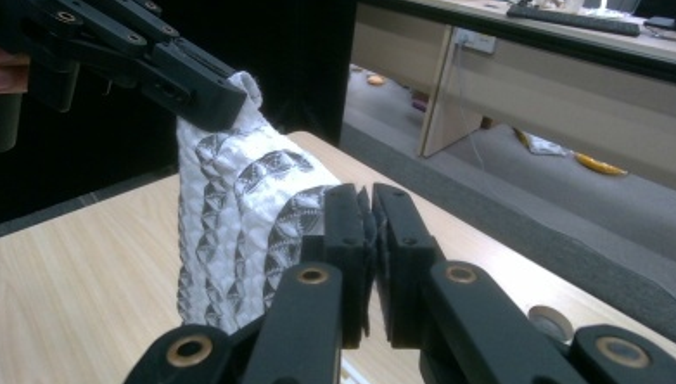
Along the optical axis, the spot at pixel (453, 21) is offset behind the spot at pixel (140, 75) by 101.7 cm.
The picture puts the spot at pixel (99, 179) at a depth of 119.0 cm.
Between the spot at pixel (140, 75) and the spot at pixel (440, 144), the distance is 194.7 cm.
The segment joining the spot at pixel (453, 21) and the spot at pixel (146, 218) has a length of 106.6 cm.
